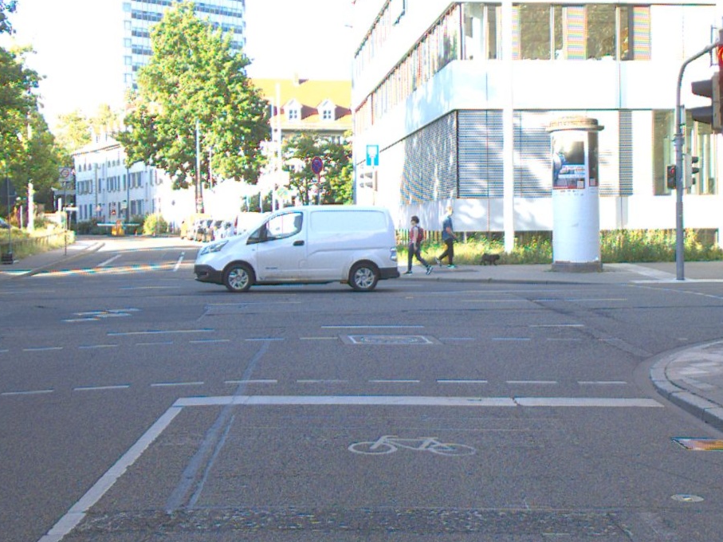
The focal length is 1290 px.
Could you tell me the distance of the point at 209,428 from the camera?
9.78 m

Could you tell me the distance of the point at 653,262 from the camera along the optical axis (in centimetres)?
3828

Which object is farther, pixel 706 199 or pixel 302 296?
pixel 706 199

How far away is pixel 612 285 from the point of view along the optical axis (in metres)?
28.7

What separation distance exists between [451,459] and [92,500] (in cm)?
240

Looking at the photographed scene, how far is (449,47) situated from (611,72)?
6.37 meters

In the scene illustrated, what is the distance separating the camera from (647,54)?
4746 centimetres

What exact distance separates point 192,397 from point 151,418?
3.18 feet

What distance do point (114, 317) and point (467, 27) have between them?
32.7m

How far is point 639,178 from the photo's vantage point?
4748 cm

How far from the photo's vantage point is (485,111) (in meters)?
46.9

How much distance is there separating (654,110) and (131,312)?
3008cm

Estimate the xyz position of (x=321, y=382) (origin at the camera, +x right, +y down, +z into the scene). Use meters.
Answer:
(-0.38, 1.02, 12.45)

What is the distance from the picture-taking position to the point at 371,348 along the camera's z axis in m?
15.4

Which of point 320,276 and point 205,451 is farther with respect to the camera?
point 320,276

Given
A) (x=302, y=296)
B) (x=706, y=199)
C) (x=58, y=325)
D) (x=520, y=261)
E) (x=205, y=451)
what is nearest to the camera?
(x=205, y=451)

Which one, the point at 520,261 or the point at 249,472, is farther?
the point at 520,261

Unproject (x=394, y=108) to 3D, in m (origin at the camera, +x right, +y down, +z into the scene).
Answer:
(1.78, -8.37, 69.00)

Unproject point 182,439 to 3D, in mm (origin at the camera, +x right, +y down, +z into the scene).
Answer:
(-1283, 1154, 9368)

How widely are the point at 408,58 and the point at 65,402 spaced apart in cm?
5162

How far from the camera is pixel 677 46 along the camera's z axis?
47430mm

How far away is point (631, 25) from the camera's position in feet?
155

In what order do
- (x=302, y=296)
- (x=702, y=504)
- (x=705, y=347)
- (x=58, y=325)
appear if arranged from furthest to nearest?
(x=302, y=296), (x=58, y=325), (x=705, y=347), (x=702, y=504)
